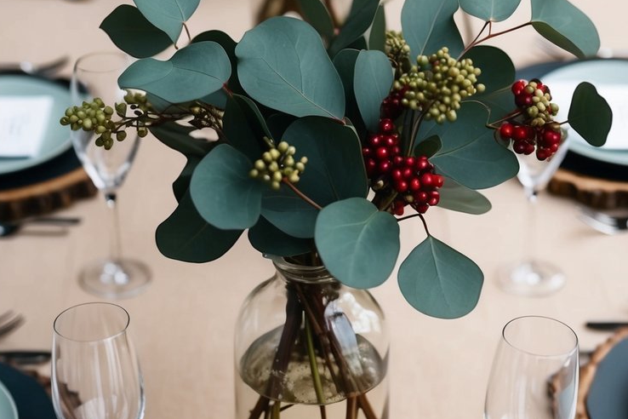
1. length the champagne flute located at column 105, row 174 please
0.24 m.
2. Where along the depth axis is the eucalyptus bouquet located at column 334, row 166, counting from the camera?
1.58 m.
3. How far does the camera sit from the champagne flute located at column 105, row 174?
1.93 m.
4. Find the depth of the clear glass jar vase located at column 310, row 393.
1.68 m.
